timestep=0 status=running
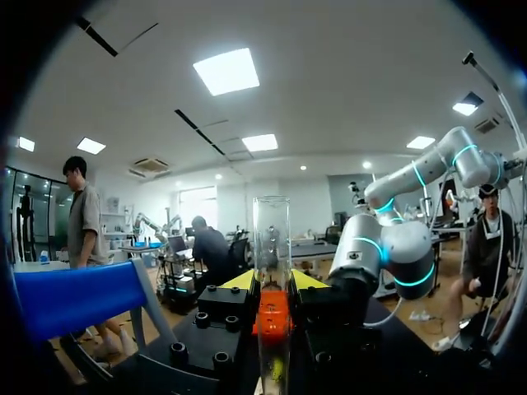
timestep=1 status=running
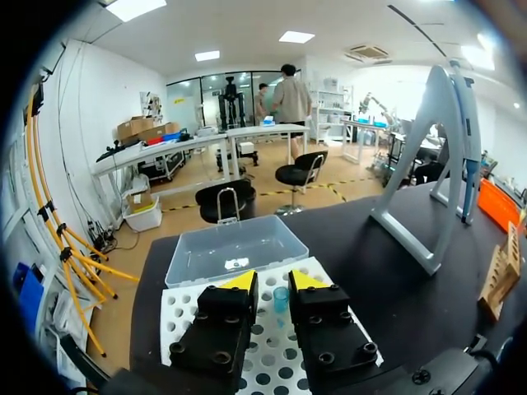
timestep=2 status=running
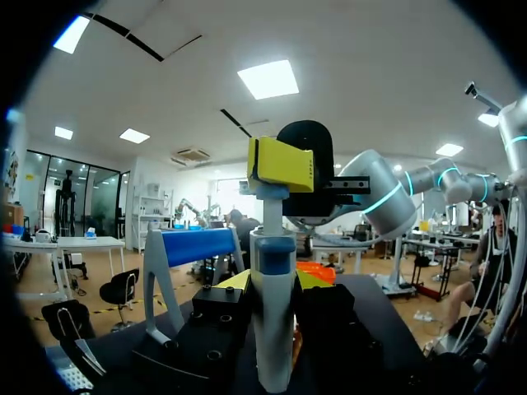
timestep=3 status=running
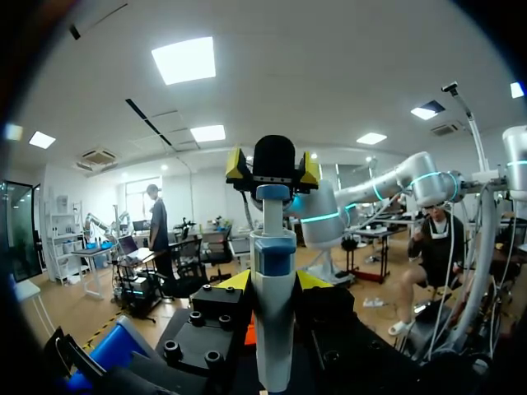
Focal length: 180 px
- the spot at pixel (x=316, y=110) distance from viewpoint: 2.49 m
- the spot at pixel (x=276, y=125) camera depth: 3.01 m
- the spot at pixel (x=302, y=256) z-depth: 3.87 m
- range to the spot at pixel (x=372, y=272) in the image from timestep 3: 2.37 m
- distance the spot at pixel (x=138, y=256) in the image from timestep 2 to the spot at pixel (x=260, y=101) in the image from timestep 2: 4.02 m
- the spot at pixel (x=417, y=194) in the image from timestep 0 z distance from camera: 4.75 m
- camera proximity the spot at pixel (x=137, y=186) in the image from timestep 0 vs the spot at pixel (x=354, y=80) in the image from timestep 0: the spot at pixel (x=354, y=80) in the image from timestep 0
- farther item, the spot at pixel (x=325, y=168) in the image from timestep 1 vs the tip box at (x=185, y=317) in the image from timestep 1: the spot at pixel (x=325, y=168) in the image from timestep 1
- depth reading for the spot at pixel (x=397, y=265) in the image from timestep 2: 2.00 m
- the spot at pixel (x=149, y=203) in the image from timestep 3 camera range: 4.67 m
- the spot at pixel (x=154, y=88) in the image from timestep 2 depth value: 1.51 m
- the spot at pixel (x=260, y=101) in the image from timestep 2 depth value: 2.15 m
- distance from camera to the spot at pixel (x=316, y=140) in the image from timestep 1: 4.37 m
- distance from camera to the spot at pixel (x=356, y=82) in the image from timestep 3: 1.63 m
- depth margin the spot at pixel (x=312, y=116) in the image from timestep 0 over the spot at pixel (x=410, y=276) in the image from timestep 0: 2.21 m
